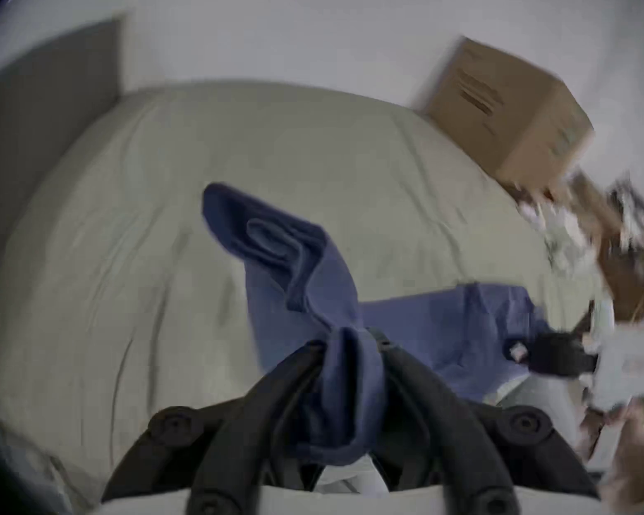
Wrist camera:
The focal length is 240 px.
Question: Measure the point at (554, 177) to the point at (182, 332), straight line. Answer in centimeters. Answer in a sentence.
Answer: Measured point to point, the point at (554, 177) and the point at (182, 332) are 147.8 centimeters apart.

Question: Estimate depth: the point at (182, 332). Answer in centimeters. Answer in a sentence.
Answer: The range from the camera to the point at (182, 332) is 25.0 centimeters.

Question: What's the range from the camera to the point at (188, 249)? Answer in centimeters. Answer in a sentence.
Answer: The point at (188, 249) lies at roughly 31.3 centimeters from the camera.

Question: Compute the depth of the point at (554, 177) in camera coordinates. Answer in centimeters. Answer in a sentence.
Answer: In camera coordinates, the point at (554, 177) has a depth of 72.7 centimeters.

